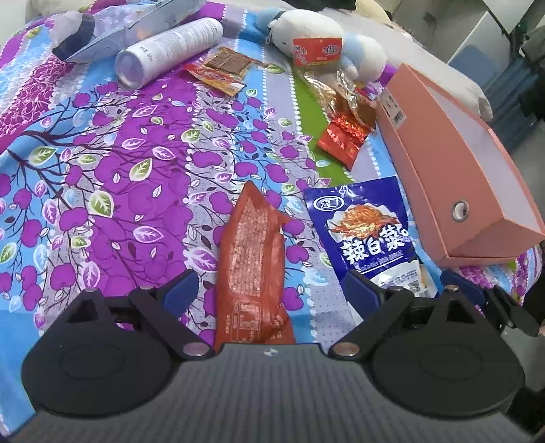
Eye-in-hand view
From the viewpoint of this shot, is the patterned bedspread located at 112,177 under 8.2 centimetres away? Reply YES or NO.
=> NO
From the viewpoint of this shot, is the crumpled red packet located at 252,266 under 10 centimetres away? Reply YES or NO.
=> NO
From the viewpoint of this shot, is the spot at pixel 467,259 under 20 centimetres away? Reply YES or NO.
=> NO
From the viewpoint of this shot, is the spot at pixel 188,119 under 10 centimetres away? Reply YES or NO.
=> NO
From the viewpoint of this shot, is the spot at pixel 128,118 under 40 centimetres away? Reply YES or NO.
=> YES
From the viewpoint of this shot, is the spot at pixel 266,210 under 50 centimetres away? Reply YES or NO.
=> YES
